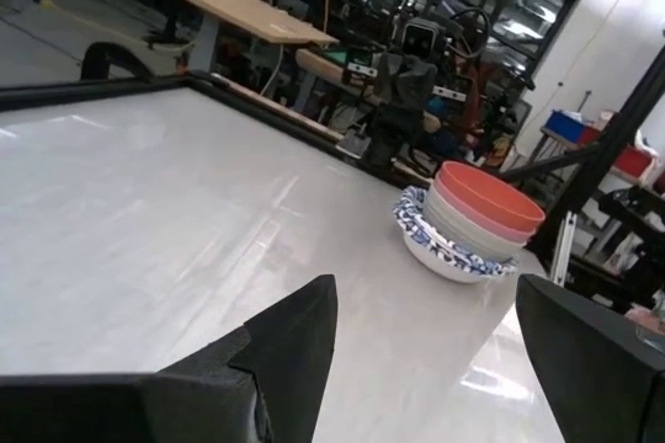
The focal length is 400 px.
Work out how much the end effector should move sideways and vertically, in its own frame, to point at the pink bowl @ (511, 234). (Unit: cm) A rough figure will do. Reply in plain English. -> The alignment correction needed for the pink bowl @ (511, 234) in the gripper's frame is 14 cm to the right and 12 cm down.
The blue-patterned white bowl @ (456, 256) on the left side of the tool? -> no
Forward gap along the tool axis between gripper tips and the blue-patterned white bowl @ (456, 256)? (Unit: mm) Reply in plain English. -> Only counting the approach direction, the blue-patterned white bowl @ (456, 256) is forward of the fingertip plane by 339 mm.
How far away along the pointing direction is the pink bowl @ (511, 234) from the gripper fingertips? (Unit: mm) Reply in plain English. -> The forward offset of the pink bowl @ (511, 234) from the gripper's fingertips along the approach axis is 361 mm.
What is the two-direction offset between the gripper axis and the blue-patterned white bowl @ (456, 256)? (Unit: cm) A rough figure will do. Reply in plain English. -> The alignment correction needed for the blue-patterned white bowl @ (456, 256) in the gripper's own frame is 7 cm to the right and 14 cm down.
